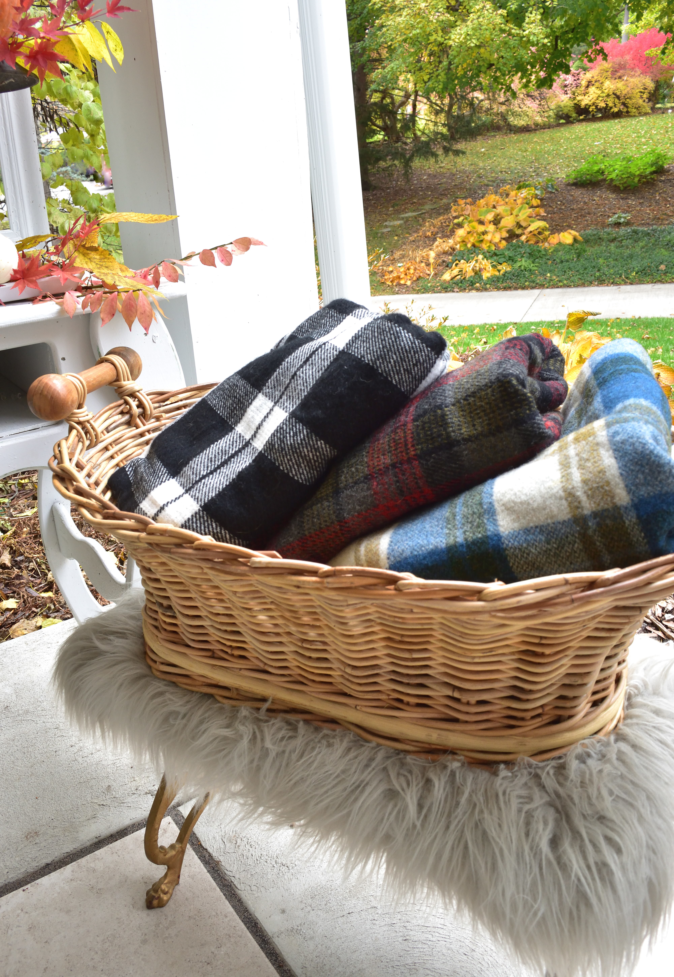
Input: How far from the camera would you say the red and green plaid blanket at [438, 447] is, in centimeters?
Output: around 96.9 cm
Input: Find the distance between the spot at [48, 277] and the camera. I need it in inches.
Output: around 55.7 in
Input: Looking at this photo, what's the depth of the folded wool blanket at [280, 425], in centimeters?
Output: around 104.7 cm
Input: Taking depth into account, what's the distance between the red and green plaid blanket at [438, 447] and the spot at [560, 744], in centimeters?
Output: around 28.4 cm
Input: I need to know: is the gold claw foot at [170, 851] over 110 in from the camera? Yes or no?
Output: no
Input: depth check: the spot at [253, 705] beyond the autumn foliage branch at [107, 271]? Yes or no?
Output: no
